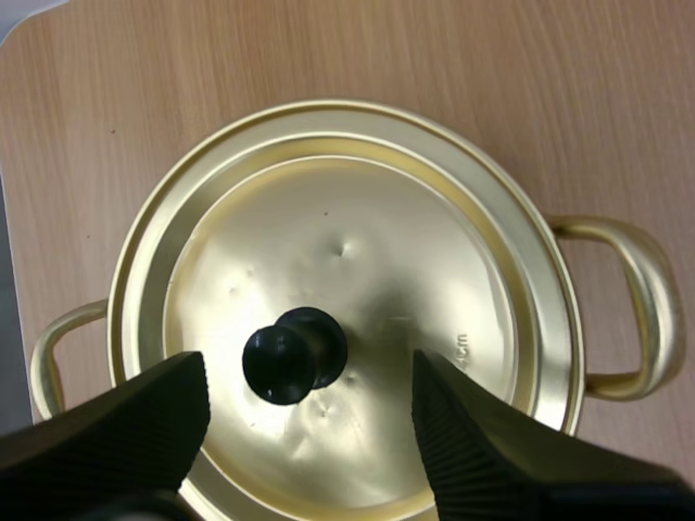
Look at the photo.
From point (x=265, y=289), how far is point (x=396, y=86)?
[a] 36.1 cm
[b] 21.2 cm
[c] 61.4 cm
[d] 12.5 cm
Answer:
d
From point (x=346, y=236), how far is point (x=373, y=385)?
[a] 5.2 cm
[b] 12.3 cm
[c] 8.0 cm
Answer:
a
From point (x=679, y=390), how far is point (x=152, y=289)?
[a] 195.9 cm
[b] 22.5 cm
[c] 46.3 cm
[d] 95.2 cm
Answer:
b
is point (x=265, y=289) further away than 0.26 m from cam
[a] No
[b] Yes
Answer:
a
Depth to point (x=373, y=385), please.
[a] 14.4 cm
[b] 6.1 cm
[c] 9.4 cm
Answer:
a
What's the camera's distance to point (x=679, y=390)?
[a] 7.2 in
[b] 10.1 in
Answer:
a
